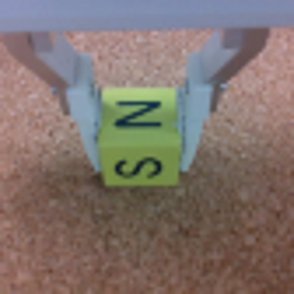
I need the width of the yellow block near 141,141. 3.6 centimetres
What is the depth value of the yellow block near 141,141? 16.3 centimetres
